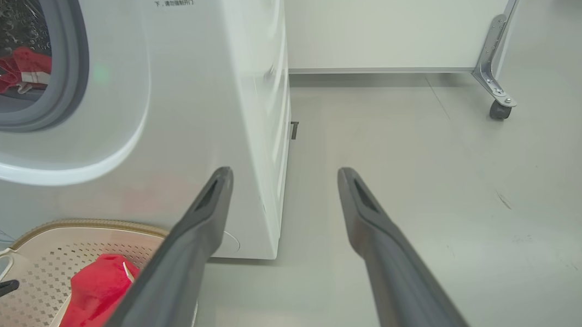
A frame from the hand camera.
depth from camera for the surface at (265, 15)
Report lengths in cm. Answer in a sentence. Seen from the camera, the surface at (265, 15) lies at a depth of 36.5 centimeters.
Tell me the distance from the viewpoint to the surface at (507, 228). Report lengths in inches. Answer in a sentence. Along the camera's viewing axis, the surface at (507, 228) is 20.4 inches out.
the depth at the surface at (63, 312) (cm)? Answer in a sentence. The estimated depth of the surface at (63, 312) from the camera is 39.5 centimeters.
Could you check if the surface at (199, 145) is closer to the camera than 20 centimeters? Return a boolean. False
